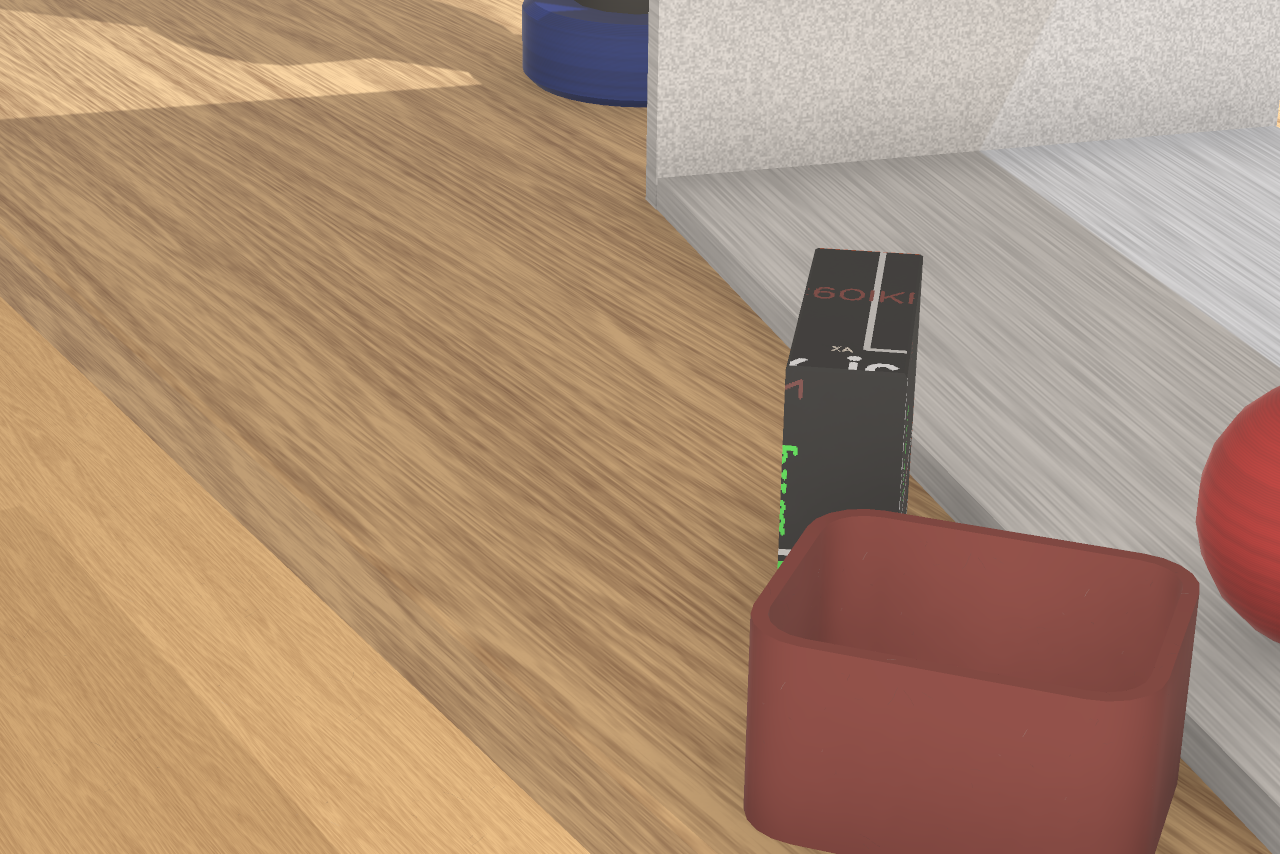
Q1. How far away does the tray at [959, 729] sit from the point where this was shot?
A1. 21.0 inches.

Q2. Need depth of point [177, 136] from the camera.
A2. 40.1 inches.

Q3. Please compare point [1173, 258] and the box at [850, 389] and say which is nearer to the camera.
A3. The box at [850, 389].

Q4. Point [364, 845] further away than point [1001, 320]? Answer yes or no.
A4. Yes.

